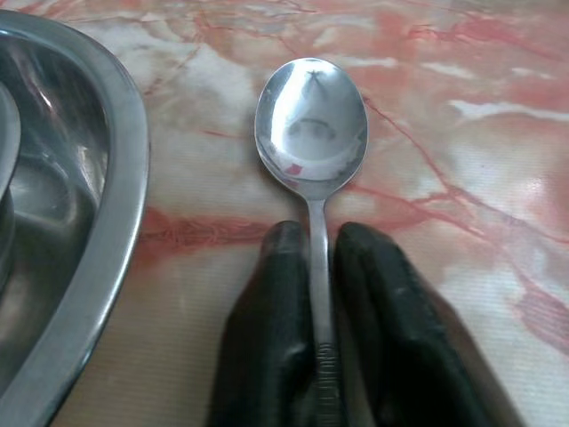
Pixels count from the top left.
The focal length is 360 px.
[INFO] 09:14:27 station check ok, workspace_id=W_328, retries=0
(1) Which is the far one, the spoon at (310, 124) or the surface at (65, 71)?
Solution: the spoon at (310, 124)
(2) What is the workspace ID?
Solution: The workspace ID is W_328.
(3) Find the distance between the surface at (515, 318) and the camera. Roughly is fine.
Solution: ~91 millimeters
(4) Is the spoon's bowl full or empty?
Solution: The spoon's bowl is empty.
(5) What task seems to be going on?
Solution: The gripper seems to be picking up or placing a spoon on the table.
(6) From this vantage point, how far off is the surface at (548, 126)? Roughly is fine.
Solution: ~133 millimeters
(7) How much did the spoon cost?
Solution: I can't tell the spoon's price from a photo.
